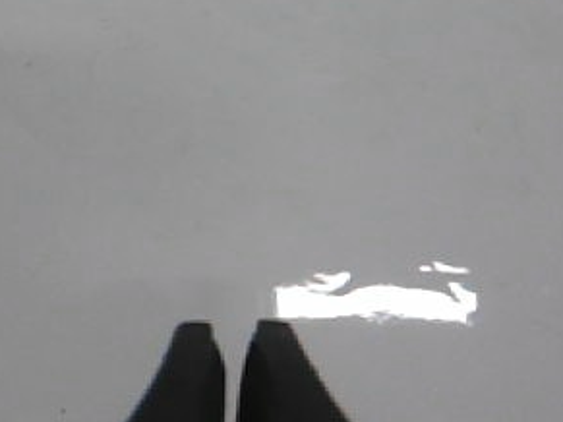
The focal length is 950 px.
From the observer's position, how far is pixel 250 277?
161mm

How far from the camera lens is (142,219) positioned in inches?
6.30

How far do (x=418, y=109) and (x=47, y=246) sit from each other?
6.7 centimetres

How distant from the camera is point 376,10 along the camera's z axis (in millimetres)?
162

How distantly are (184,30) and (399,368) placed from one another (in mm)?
67

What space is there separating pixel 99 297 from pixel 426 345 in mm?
55

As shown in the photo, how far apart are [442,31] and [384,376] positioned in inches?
2.32

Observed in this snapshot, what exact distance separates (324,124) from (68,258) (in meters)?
0.048

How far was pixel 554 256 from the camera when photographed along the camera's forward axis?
16.4 centimetres

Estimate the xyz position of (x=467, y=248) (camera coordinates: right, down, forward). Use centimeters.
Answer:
(3.1, 0.6, 16.4)

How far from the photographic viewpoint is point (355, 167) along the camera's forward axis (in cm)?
16.2

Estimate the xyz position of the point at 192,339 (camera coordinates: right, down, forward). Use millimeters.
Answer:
(-10, 14, 107)

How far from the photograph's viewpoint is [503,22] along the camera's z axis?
16.3cm

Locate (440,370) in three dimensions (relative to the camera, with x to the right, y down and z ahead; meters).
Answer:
(0.026, 0.026, 0.164)

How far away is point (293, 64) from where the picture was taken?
161mm

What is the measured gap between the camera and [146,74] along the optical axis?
0.160 meters

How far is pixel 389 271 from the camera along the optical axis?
163 millimetres
